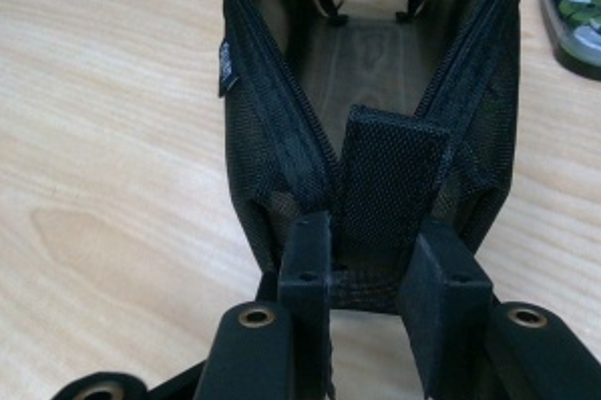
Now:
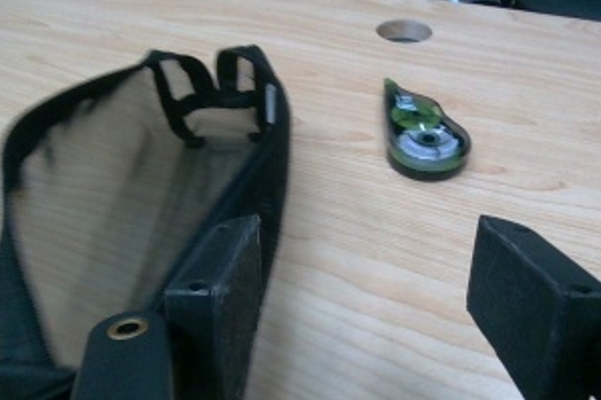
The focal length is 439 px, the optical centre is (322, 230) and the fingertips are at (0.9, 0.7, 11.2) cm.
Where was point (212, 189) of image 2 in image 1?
[375, 70]
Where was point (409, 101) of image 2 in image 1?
out of view
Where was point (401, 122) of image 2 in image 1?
[574, 16]
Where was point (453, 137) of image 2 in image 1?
out of view
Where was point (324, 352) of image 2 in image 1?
[518, 248]
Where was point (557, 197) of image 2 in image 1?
out of view
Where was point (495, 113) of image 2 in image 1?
out of view
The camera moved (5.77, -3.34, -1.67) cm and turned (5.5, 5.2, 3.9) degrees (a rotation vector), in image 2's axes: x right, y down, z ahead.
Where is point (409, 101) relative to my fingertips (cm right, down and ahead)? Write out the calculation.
Same point in image 1: out of view, so can't triangulate
Depth by eye ≈ 28.5 cm
Right of the camera = (x − centre x) × depth ÷ focal length = (409 − 322) × 28.5 ÷ 439 = 5.6 cm
Down from the camera = (y − centre y) × depth ÷ focal length = (101 − 230) × 28.5 ÷ 439 = -8.4 cm
Offset = (right, down, depth) − fingertips = (5.6, -8.4, 28.5) − (0.9, 0.7, 11.2) = (4.7, -9.1, 17.3) cm
Between the fingers? no
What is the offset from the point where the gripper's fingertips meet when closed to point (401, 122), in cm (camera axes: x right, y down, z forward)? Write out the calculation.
Same point in image 1: (574, 16)
Lens distortion: small
Corrected for the turn = (574, 16) rotated by (-5.5, -5.2, -3.9) degrees = (502, 60)
Parallax in x = 502 − 401 = 101 px
Pixels from centre = 502 − 322 = 180 px
Depth = (focal length × move right − pixels from centre × move ahead) ÷ parallax = (439 × 5.77 − 180 × (-1.67)) ÷ 101 = (2533.03 − (-300.6)) ÷ 101 = 2833.63 ÷ 101 = 28.1 cm
Right of the camera = (x − centre x) × depth ÷ focal length = (401 − 322) × 28.1 ÷ 439 = 5.1 cm
Down from the camera = (y − centre y) × depth ÷ focal length = (122 − 230) × 28.1 ÷ 439 = -6.9 cm
Offset = (right, down, depth) − fingertips = (5.1, -6.9, 28.1) − (0.9, 0.7, 11.2) = (4.2, -7.6, 16.9) cm
Between the fingers? no
